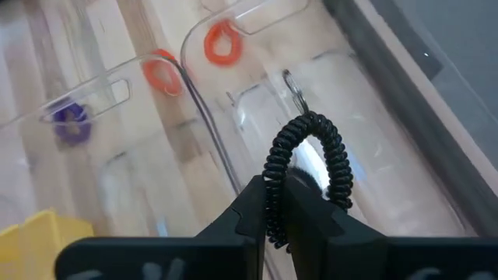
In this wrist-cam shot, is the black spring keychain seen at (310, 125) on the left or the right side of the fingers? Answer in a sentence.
Pretty sure it's right.
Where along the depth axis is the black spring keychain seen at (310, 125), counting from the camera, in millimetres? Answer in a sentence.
I'd estimate 98 mm.
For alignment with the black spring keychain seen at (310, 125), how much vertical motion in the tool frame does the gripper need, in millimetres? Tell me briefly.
Estimate: 27 mm up.
